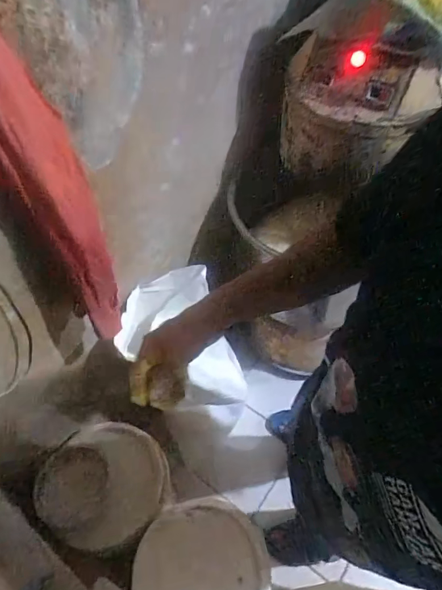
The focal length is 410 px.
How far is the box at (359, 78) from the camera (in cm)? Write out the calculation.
Edge pixels: (301, 77), (412, 77)
Actual size ≈ 24.4 cm
Apparent size = 412 − 301 = 111 px
Distance from the camera = focal length × actual size ÷ apparent size = 410 × 24.4 ÷ 111 = 90.1 cm
